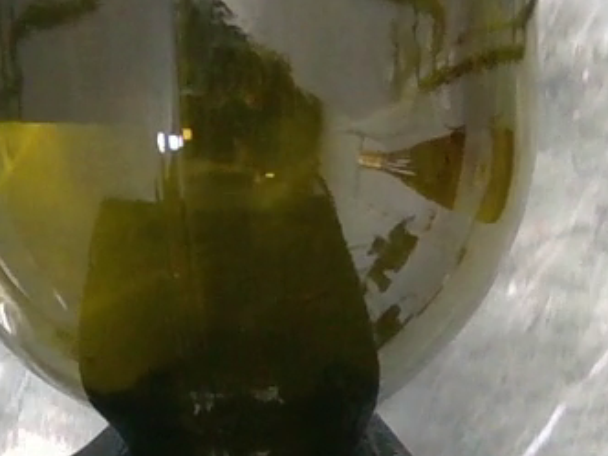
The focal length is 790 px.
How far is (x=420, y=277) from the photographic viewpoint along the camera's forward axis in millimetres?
98

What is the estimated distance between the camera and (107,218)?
8.8 cm

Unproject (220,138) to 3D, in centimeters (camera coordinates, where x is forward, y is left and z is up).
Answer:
(8.5, 0.9, 0.9)

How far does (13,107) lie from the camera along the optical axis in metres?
0.09

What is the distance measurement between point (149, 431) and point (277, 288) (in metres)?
0.03

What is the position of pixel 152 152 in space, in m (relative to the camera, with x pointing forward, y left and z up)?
(0.085, 0.016, 0.008)

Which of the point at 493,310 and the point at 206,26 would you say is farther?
the point at 493,310

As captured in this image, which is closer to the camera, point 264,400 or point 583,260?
point 264,400

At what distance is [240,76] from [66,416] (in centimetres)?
10.0

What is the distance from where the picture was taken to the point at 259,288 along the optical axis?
0.298 feet

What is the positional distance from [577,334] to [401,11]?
0.346ft

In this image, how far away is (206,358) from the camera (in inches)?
3.63

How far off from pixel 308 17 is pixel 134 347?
42 mm

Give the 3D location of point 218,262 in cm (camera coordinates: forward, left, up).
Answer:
(8.9, 1.0, -0.4)

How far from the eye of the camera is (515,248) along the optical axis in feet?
0.54

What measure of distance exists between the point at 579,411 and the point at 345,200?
0.11m

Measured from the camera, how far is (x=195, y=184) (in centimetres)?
8.6

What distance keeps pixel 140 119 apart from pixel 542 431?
0.12m

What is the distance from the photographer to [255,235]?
8.9 centimetres

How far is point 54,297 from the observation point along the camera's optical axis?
92 millimetres

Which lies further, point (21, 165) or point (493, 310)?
point (493, 310)
